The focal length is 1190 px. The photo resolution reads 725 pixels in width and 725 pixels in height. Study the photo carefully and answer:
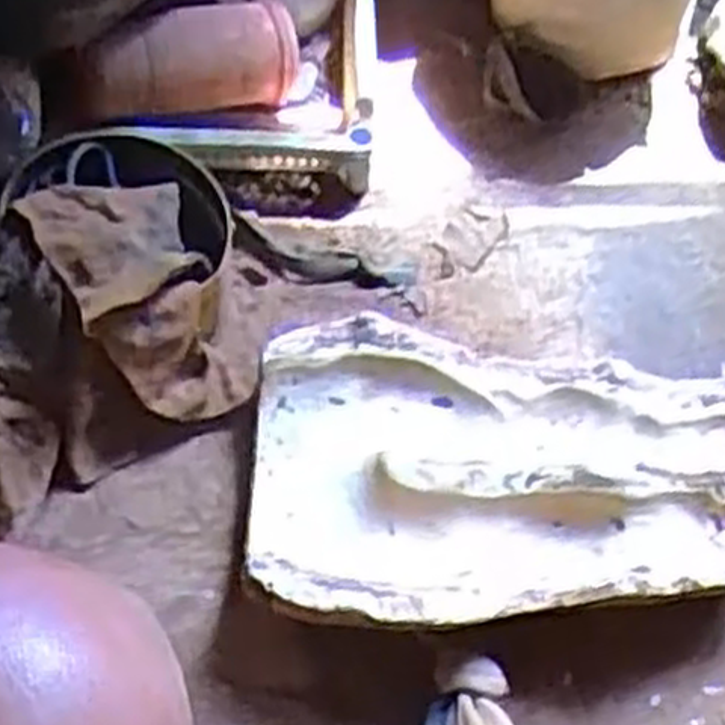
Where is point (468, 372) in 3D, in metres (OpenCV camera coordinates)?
(0.075, 0.007, 0.831)

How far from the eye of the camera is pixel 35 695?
30.9cm

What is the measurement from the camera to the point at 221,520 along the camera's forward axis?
0.823m

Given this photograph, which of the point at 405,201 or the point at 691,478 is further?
the point at 405,201

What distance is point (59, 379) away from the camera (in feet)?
2.616

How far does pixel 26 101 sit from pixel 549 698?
1.733 ft

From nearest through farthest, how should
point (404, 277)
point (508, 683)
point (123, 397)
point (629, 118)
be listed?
point (508, 683)
point (123, 397)
point (404, 277)
point (629, 118)

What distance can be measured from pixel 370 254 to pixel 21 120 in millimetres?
271

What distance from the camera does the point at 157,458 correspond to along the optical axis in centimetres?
82.7

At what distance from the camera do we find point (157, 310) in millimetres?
793

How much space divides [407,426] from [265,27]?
338 millimetres

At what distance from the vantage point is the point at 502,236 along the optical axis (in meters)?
0.947

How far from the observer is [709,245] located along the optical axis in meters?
0.953

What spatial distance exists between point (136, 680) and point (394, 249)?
2.079ft

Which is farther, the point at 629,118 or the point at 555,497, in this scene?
the point at 629,118

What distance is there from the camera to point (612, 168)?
988 millimetres

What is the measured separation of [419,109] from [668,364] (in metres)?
0.299

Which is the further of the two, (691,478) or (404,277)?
(404,277)

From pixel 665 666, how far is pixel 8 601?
1.801 feet

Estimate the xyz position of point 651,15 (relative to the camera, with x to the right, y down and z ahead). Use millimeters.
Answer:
(236, -282, 977)

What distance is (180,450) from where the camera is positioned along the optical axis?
2.728 ft

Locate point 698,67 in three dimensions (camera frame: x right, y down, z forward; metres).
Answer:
(0.295, -0.258, 1.045)

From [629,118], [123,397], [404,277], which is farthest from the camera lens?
[629,118]
